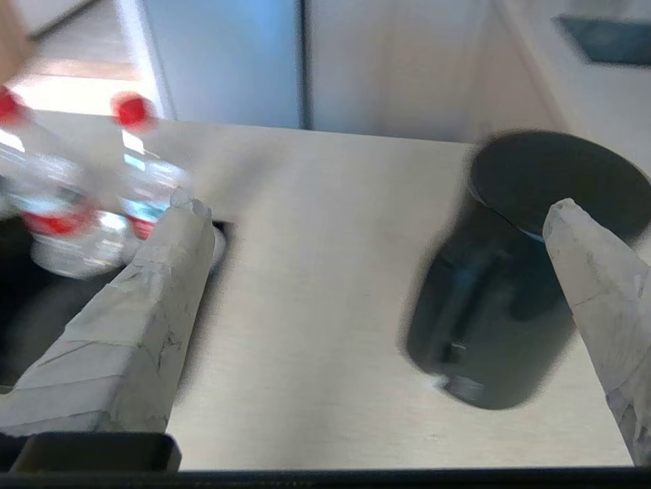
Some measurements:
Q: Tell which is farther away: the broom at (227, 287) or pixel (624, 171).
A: Not found
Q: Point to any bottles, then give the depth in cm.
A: (65, 197), 45 centimeters
